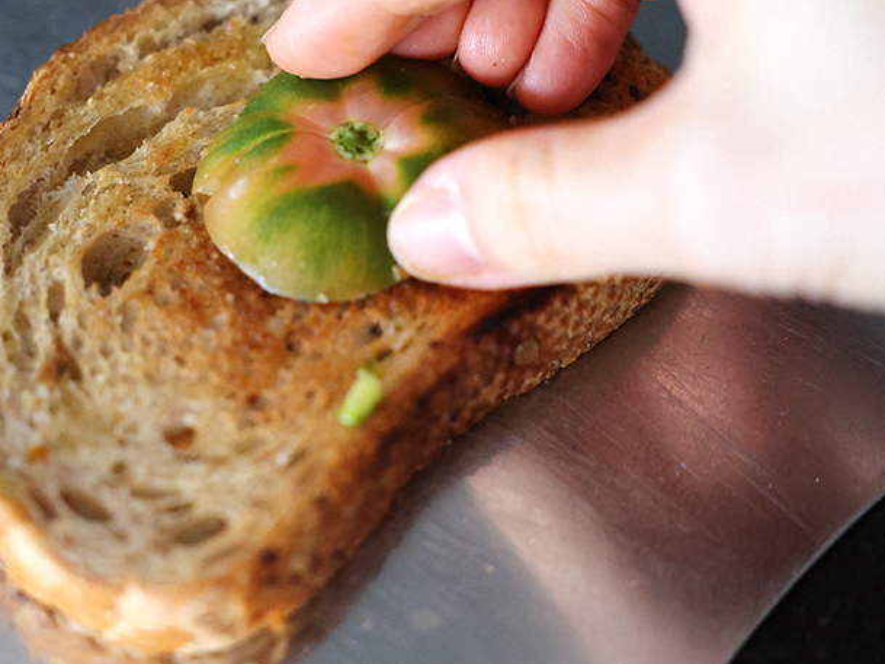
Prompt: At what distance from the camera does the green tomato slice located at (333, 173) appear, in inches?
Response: 8.1 in

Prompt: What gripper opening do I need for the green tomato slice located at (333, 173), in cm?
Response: 4.5 cm

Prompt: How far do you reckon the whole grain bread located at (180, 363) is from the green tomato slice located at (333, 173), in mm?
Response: 37 mm

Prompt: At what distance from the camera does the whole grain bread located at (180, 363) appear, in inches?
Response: 8.3 in

